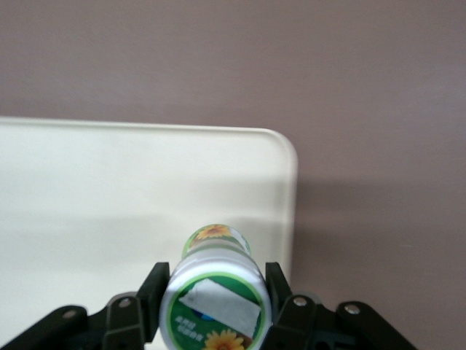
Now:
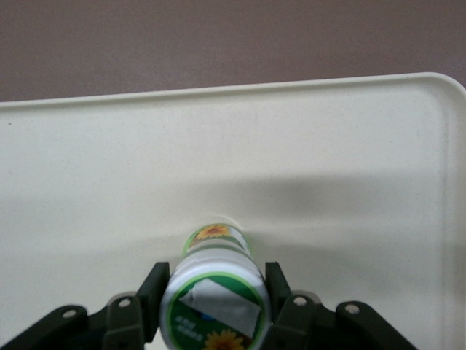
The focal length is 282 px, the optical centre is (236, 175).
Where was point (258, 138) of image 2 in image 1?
[150, 160]
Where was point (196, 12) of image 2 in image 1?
[111, 64]
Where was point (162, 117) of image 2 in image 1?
[81, 137]
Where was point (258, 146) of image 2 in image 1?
[149, 165]
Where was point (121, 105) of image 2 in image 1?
[51, 125]
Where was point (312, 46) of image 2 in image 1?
[192, 98]
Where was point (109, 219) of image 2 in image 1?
[37, 207]
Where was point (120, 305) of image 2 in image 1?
on the gripper
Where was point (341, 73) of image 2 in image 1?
[212, 119]
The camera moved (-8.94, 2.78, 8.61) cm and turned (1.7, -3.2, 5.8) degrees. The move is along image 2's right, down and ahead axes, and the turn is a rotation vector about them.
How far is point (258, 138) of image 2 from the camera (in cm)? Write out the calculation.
In image 1: (150, 160)
Lens distortion: small
Corrected for the turn = (150, 160) rotated by (-1.7, 3.2, -5.8) degrees = (166, 176)
Disparity in x = 166 - 258 = -92 px
Pixels from centre = 166 - 236 = -70 px
Depth = (focal length · move right - pixels from centre · move ahead) / disparity = (282 · (-8.94) - (-70) · 8.61) / (-92) = (-2521.08 - (-602.7)) / (-92) = -1918.38 / (-92) = 20.9 cm
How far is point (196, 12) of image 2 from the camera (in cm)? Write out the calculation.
In image 1: (111, 64)
Lens distortion: small
Corrected for the turn = (111, 64) rotated by (-1.7, 3.2, -5.8) degrees = (121, 88)
Disparity in y = 88 - 12 = 76 px
Pixels from centre = 88 - 175 = -87 px
Depth = (focal length · move down - pixels from centre · move ahead) / disparity = (282 · 2.78 - (-87) · 8.61) / 76 = (783.96 - (-749.07)) / 76 = 1533.03 / 76 = 20.2 cm
